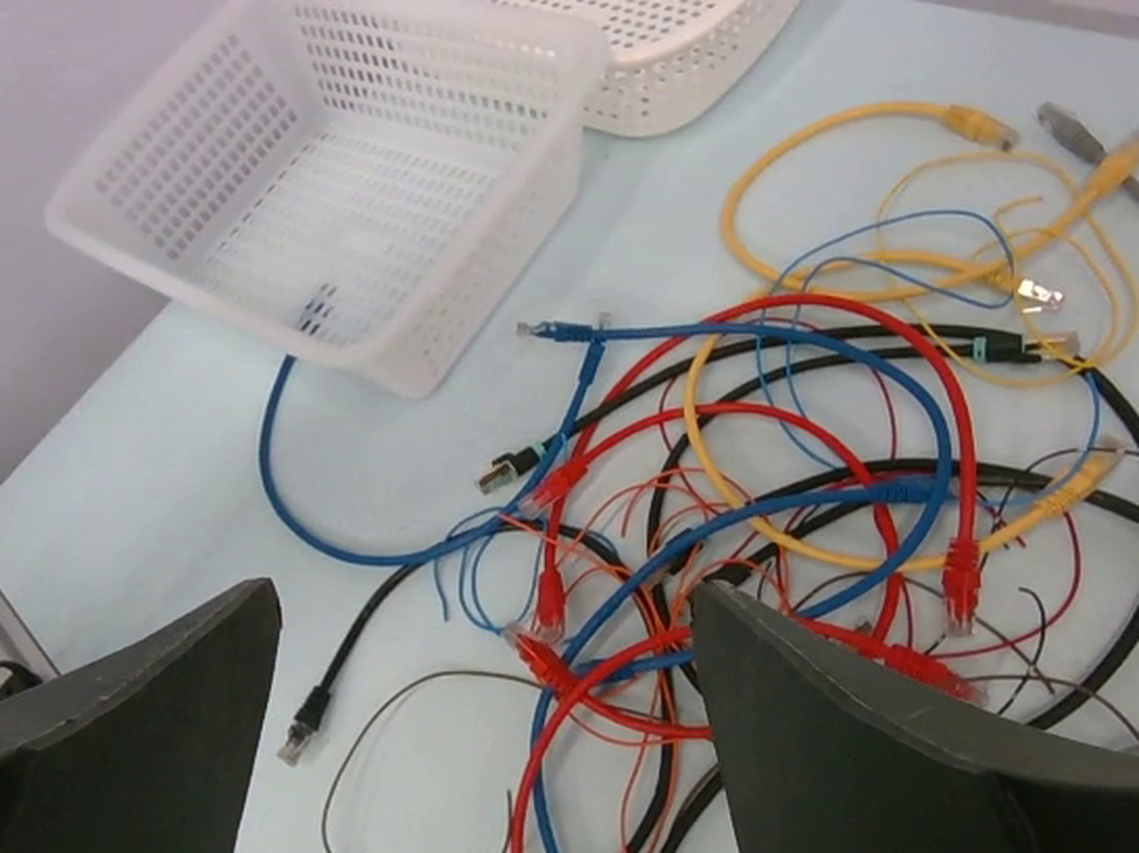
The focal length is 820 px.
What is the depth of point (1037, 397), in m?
0.40
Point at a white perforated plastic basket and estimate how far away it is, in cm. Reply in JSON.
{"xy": [681, 51], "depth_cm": 47.7}
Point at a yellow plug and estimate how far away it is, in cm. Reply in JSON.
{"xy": [973, 124], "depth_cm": 46.8}
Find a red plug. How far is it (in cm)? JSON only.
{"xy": [964, 553], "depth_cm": 35.5}
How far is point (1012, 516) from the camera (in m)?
0.38
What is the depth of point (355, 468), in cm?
52.2
